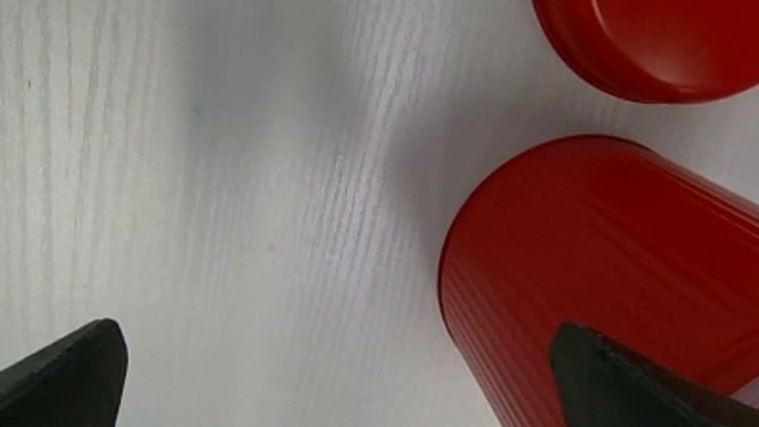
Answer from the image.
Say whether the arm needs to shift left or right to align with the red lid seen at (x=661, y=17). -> right
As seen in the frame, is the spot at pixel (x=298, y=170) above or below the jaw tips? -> above
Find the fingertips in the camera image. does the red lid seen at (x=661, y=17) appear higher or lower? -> higher
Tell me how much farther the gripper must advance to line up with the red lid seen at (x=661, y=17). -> 11.9 centimeters
